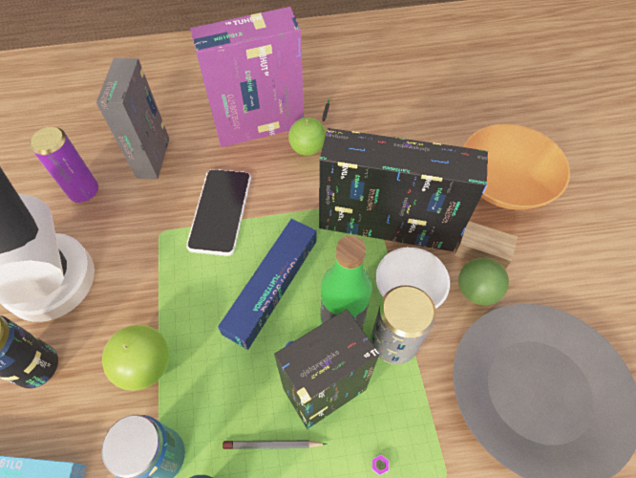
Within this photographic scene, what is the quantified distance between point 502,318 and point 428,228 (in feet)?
0.527

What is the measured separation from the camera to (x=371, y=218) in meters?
0.723

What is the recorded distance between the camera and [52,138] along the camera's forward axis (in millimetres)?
700

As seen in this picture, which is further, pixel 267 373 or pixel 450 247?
pixel 450 247

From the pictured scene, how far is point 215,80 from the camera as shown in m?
0.736

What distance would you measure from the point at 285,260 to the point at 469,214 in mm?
263

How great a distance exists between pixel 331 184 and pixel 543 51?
1.985 feet

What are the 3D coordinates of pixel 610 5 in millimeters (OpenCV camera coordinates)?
(613, -490, 1051)

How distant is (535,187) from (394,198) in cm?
28.7

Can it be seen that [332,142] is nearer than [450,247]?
Yes

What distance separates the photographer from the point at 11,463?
571 millimetres

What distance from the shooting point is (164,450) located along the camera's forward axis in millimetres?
531

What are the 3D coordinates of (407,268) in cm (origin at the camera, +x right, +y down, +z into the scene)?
(13.3, 4.4, 74.0)

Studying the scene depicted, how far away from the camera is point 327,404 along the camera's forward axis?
0.570 metres

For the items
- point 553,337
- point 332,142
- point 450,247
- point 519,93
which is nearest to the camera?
point 332,142

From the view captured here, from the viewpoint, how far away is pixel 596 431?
2.056ft

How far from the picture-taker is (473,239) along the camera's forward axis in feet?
2.392
